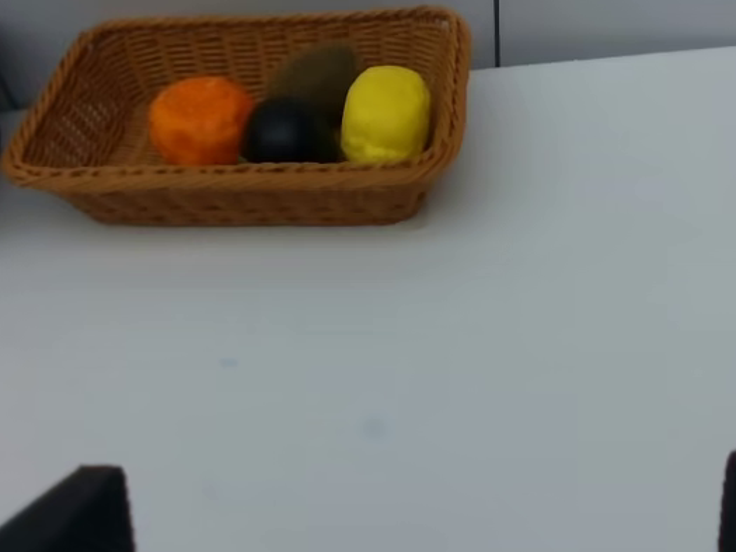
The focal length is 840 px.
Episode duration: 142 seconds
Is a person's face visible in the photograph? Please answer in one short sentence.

No, a person's face is not visible in the photograph.

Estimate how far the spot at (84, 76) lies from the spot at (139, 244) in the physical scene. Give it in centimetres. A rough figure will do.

The actual distance between the spot at (139, 244) and the spot at (84, 76) is close to 15 cm.

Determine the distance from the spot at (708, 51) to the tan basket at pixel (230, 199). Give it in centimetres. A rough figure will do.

The 3D distance between the spot at (708, 51) and the tan basket at pixel (230, 199) comes to 38 cm.

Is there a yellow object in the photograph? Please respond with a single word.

Yes

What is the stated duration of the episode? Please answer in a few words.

142 seconds

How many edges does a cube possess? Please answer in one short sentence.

A cube possesses twelve edges.

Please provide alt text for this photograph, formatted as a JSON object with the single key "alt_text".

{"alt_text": "A woven basket holding several rounded objects rests on a pale tabletop."}

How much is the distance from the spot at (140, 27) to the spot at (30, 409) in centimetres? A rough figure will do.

Going straight from the spot at (140, 27) to the spot at (30, 409) covers 31 cm.

